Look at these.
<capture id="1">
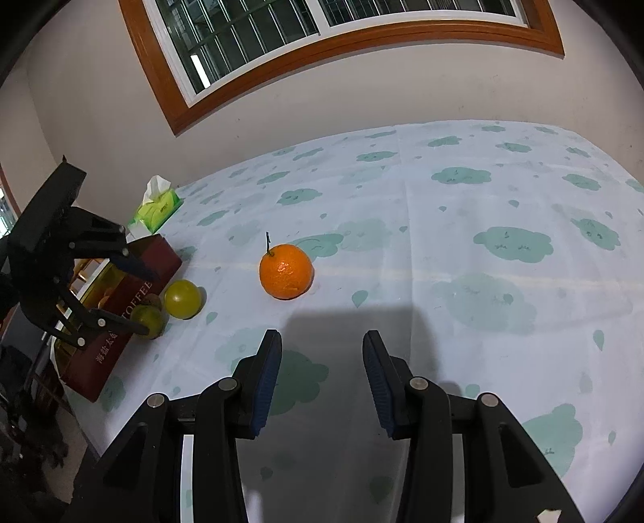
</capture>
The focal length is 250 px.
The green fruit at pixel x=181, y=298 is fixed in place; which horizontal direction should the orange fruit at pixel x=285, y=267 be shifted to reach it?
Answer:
Left
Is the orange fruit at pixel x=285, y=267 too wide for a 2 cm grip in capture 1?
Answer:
Yes
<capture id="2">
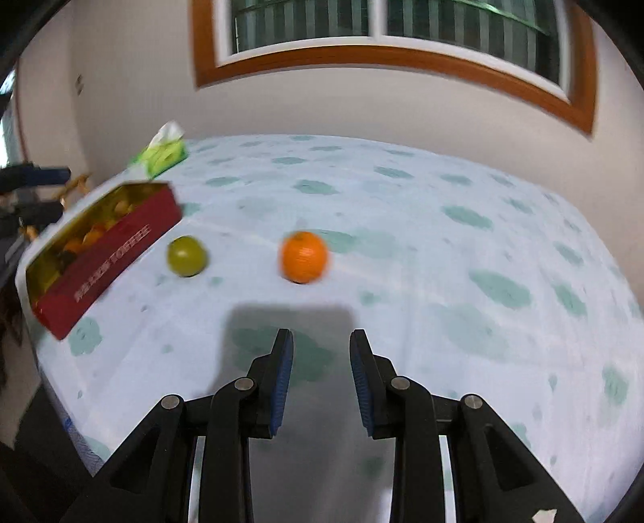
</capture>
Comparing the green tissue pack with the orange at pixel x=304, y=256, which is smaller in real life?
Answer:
The orange
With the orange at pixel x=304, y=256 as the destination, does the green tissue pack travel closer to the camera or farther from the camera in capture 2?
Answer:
Closer
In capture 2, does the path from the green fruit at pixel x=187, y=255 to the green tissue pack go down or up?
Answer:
Up
